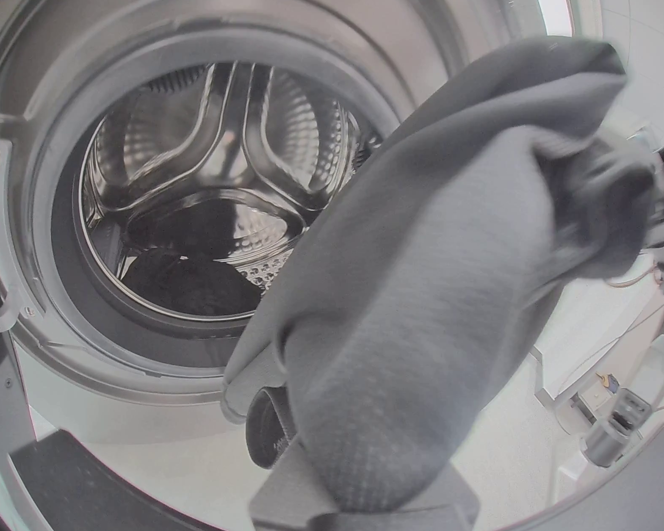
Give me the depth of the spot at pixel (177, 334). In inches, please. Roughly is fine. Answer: 9 in
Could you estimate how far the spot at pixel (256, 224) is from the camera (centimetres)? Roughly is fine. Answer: 48 cm
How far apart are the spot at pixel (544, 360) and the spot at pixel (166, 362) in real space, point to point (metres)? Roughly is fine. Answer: 2.62 m
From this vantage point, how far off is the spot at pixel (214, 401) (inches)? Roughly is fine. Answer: 11 in
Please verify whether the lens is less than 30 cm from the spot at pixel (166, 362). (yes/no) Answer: Yes
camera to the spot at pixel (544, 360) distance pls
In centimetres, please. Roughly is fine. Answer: 142 cm
